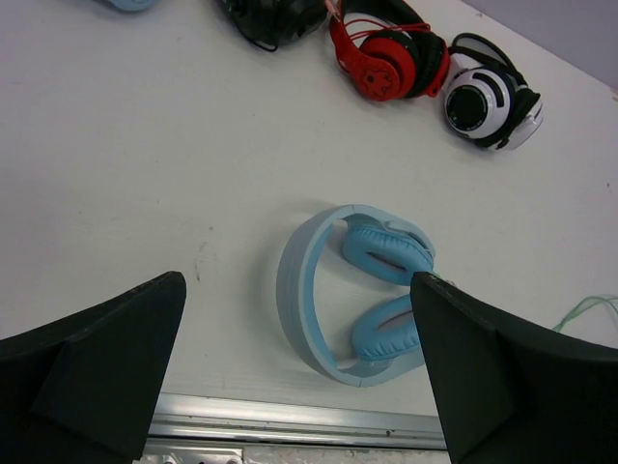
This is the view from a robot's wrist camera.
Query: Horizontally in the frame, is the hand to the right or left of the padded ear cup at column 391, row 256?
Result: left
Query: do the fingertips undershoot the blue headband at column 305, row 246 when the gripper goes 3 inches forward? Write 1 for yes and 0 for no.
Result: 1
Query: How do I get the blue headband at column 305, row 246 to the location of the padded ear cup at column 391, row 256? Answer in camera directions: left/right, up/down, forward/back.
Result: right by 3.6 inches / down by 0.5 inches / forward by 2.1 inches
